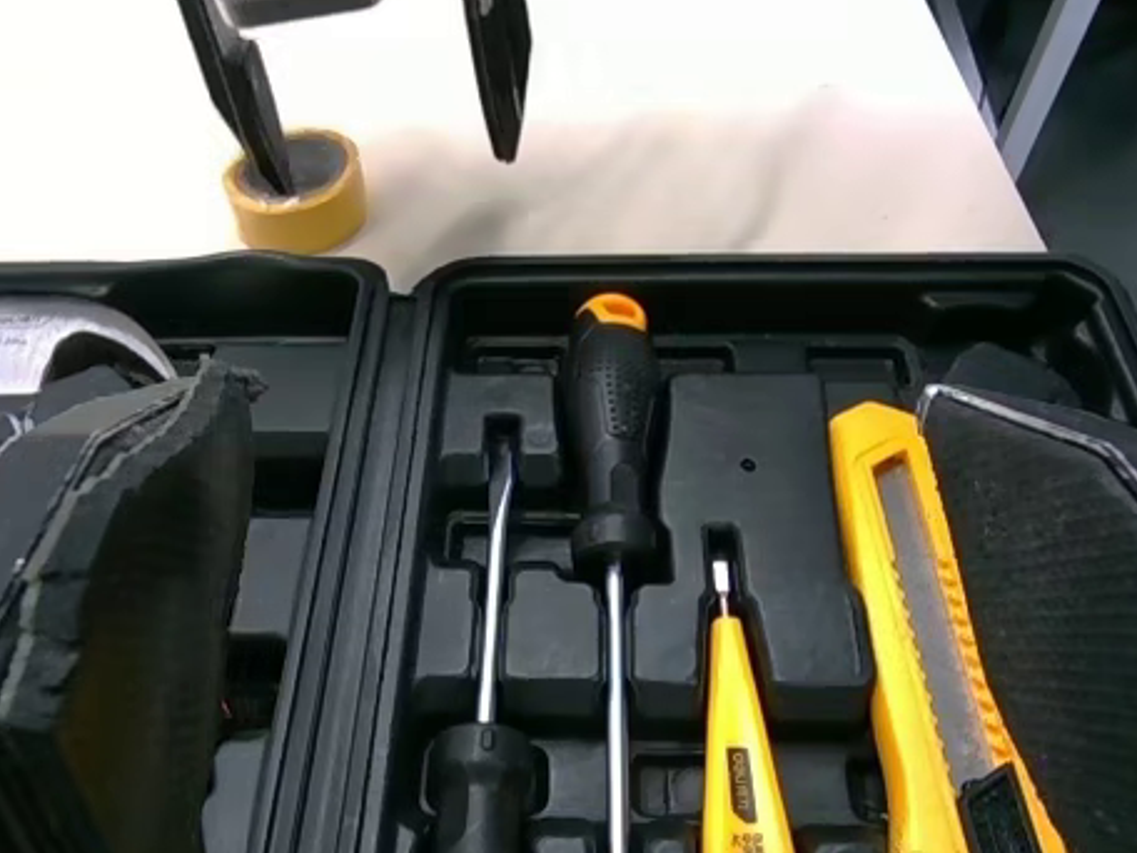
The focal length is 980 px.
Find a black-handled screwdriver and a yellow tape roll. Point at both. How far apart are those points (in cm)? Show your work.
Black-handled screwdriver: at (609, 367), depth ≈ 26.6 cm
Yellow tape roll: at (320, 218), depth ≈ 33.9 cm
Offset in the image plane ≈ 11.2 cm
Depth offset = 33.9 - 26.6 = 7.3 cm
Straight-line distance = √(offset in the image plane² + depth offset²) = √(11.2² + 7.3²) = 13.4 cm
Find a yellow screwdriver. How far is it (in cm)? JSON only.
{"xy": [746, 846], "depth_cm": 19.3}
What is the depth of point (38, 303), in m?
0.29
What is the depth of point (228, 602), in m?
0.09
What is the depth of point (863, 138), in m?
0.38
